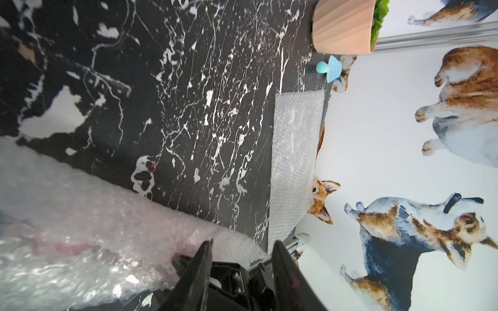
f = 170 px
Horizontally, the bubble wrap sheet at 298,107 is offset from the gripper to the right.
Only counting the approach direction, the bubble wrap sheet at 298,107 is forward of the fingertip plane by 37.0 cm.
